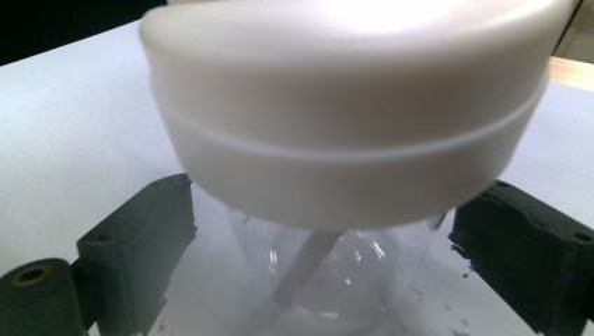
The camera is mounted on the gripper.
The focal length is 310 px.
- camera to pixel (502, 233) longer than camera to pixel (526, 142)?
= no
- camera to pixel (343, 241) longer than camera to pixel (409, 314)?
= yes
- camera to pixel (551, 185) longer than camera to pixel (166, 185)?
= yes
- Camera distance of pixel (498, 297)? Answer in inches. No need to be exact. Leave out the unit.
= 5
